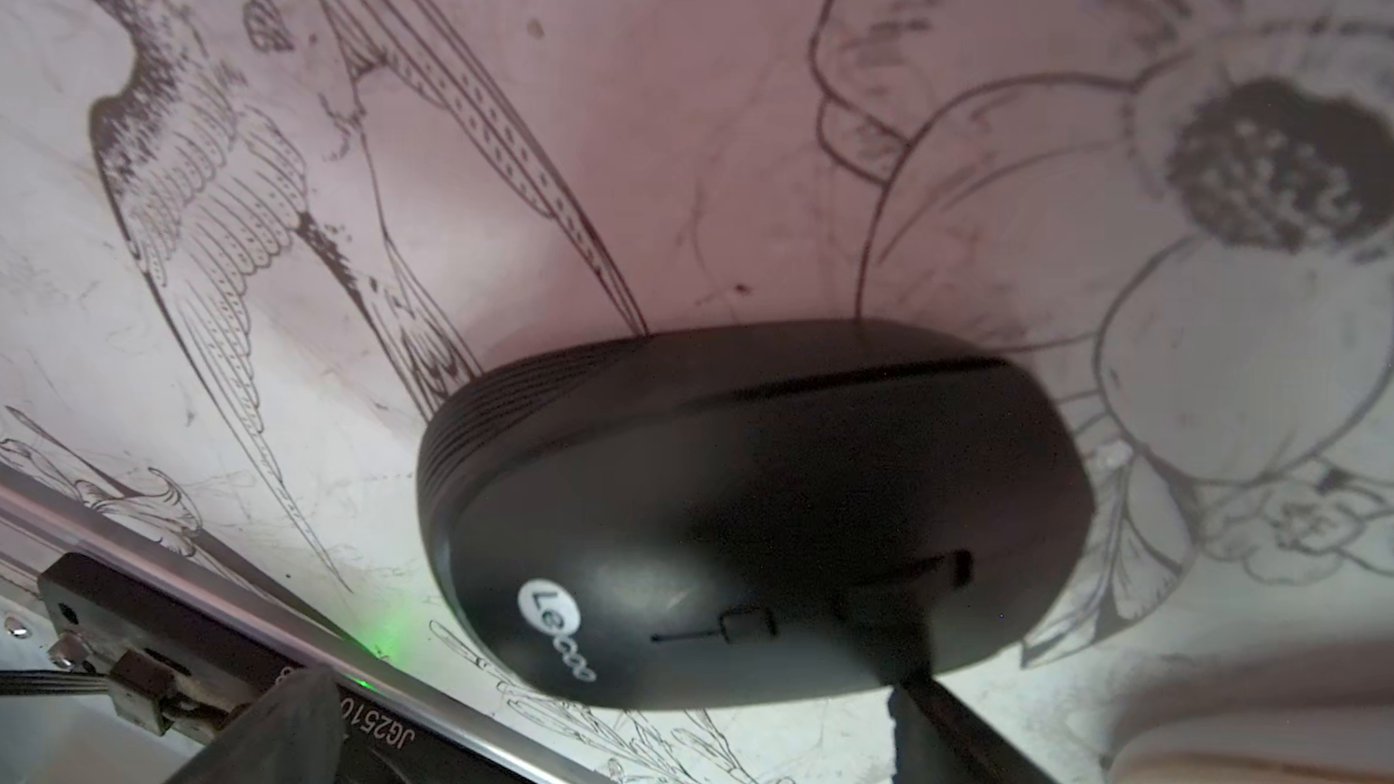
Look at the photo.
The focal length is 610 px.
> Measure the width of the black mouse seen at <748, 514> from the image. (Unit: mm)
53
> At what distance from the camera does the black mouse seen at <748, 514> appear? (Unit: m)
0.078
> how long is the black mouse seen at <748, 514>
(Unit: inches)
3.6
